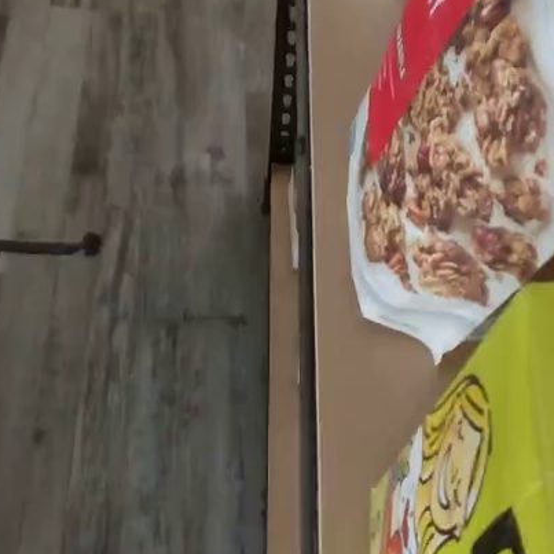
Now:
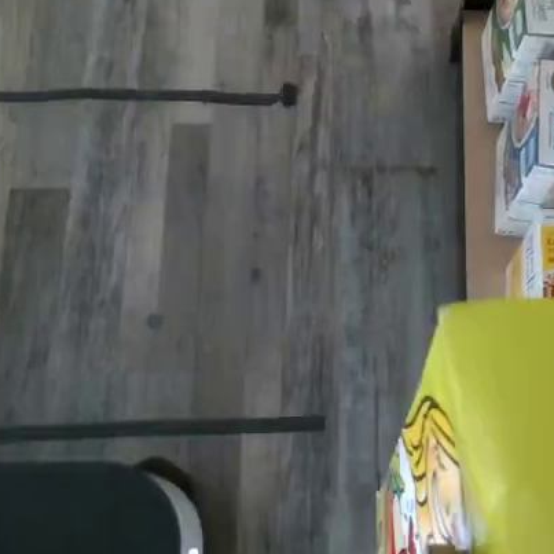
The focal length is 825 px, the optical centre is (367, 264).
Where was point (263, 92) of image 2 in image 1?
[64, 241]
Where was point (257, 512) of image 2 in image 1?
out of view
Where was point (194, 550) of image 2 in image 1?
out of view
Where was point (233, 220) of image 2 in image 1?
[18, 376]
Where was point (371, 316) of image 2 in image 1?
[168, 478]
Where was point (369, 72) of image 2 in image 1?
[179, 222]
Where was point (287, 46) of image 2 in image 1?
[95, 196]
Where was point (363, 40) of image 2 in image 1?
[175, 192]
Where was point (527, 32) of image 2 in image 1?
hidden
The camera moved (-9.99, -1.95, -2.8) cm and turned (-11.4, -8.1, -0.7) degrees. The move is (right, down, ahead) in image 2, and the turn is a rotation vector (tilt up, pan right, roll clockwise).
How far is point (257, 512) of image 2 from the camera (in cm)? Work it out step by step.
Match in image 1: out of view, so can't triangulate
Depth by eye ≈ 99.2 cm
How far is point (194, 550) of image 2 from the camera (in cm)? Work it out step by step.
Match in image 1: out of view, so can't triangulate
Depth by eye ≈ 70.4 cm
